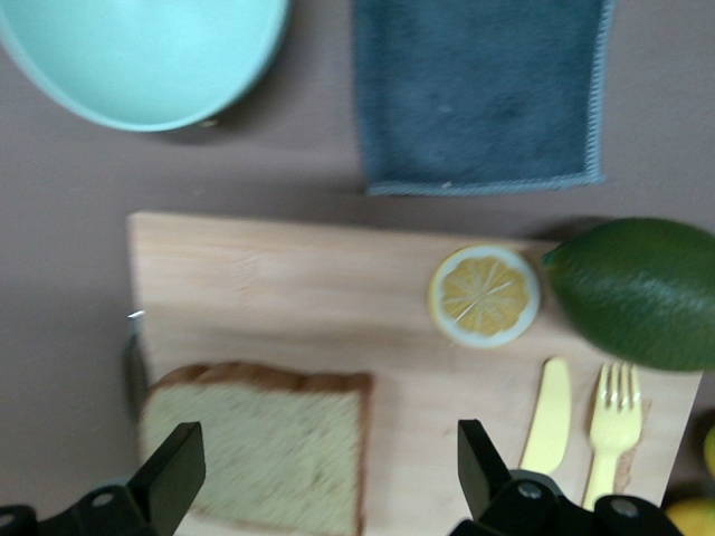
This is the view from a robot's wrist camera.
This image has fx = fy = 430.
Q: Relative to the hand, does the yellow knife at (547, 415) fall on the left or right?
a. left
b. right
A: b
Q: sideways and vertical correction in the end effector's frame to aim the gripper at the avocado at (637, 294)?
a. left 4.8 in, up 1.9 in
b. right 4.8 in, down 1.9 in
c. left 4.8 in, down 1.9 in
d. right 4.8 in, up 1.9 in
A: d
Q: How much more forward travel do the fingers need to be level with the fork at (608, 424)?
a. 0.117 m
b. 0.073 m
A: b
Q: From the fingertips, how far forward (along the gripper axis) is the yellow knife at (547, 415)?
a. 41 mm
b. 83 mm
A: b
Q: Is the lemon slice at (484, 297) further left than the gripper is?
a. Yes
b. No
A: b
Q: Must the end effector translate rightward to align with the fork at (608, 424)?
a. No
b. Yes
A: b
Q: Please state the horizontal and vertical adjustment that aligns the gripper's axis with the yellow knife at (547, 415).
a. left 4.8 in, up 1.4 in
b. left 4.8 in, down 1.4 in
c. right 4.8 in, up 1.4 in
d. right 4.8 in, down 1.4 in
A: d
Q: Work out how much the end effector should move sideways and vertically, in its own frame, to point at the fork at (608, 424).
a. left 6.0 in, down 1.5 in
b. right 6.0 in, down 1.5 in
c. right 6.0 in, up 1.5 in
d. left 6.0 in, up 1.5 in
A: b
